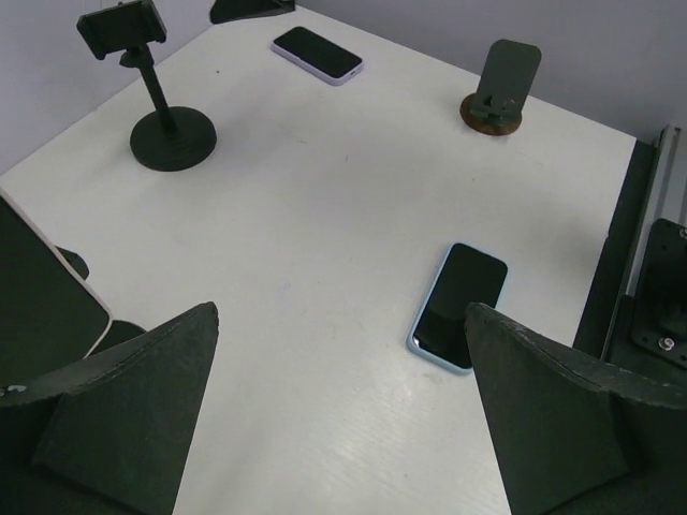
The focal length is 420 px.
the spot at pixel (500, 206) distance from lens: 21.6 in
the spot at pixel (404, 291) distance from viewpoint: 18.8 in
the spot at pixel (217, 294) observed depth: 18.2 in
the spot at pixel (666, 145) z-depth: 24.7 in
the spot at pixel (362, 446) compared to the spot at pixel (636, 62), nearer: the spot at pixel (362, 446)
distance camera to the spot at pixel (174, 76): 25.3 in
